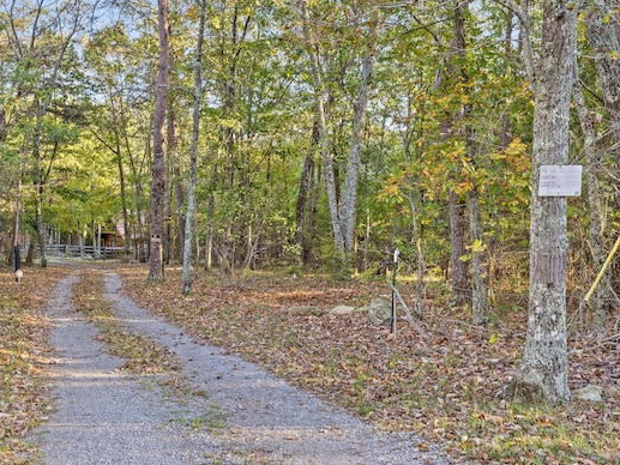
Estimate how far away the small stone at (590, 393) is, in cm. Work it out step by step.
Endpoints: (575, 393), (602, 393)
Actual span ~ 27.0 cm
Span in the image = 602 - 575 = 27 px
Focal length ~ 510 px
Depth = focal length * actual span / span in the image = 510 * 27.0 / 27 = 510.0 cm
